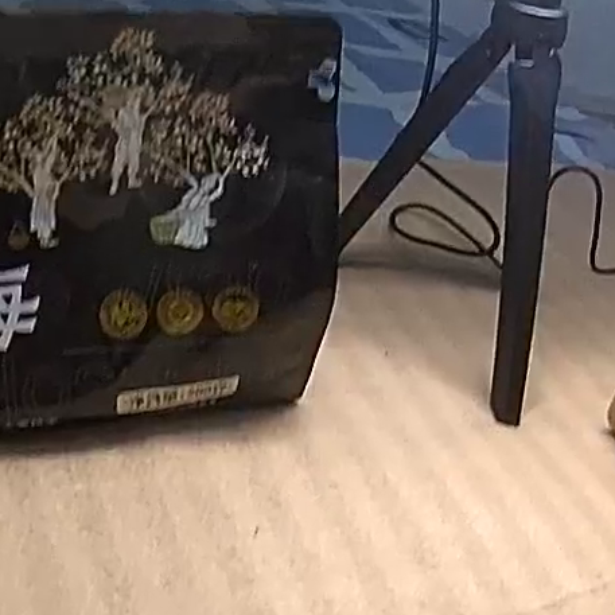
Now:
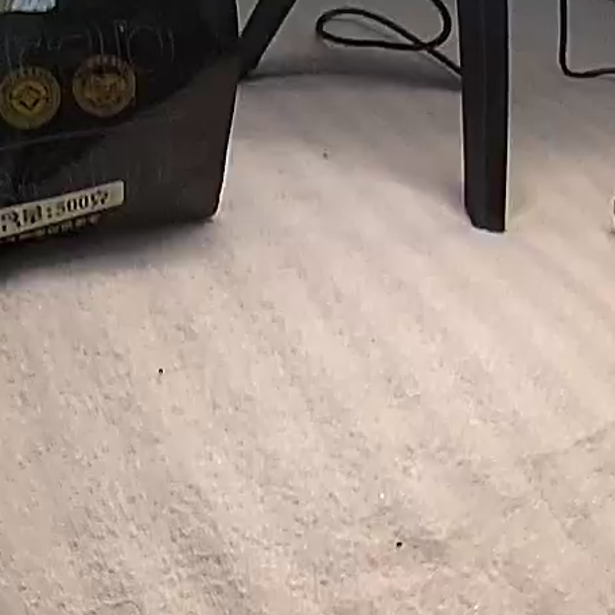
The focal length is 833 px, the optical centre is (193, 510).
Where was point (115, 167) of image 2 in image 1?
[234, 365]
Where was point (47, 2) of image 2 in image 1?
[201, 240]
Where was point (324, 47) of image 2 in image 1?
[395, 241]
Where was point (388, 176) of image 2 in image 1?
[432, 375]
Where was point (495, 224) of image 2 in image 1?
[512, 419]
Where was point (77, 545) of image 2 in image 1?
out of view
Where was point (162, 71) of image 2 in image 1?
[278, 303]
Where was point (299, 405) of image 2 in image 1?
[350, 565]
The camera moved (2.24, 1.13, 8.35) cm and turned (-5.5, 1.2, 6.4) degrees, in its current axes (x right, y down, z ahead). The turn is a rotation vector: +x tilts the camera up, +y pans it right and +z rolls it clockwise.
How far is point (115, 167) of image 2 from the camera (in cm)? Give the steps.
In image 1: (234, 365)
Lens distortion: too large to triangulate
Estimated depth ~ 21.1 cm
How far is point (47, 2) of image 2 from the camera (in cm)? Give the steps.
In image 1: (201, 240)
Lens distortion: too large to triangulate
Estimated depth ~ 17.8 cm
